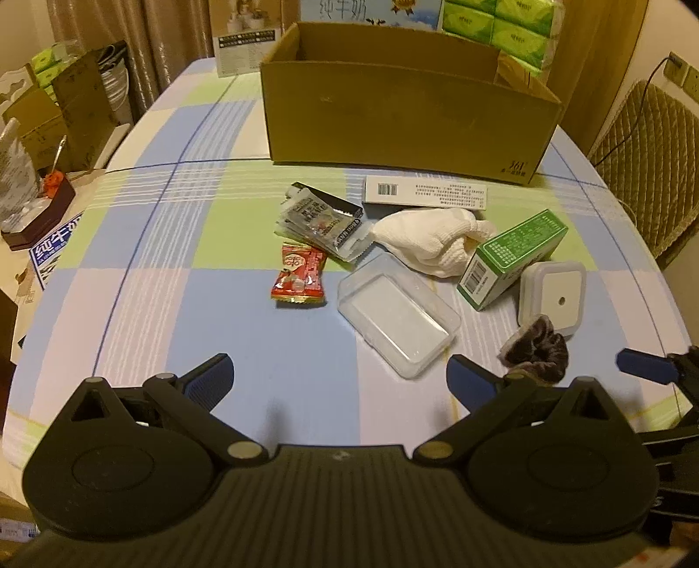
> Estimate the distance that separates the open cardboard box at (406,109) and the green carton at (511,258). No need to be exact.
7 inches
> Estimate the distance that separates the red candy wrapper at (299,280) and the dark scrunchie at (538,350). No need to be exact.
8 inches
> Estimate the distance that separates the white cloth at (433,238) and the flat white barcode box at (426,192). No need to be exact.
3 inches
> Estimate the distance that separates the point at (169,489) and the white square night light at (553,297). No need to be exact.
11 inches
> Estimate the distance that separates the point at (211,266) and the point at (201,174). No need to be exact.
6 inches
